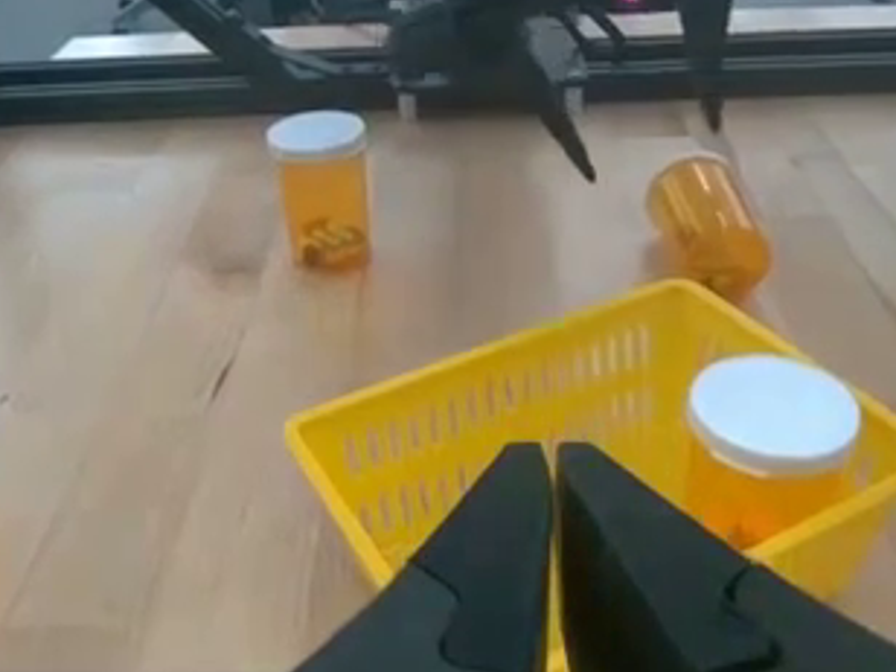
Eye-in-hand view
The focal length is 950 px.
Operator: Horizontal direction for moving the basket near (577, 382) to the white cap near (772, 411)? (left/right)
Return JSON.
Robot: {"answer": "right"}
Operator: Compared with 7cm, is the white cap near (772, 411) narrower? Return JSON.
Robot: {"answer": true}
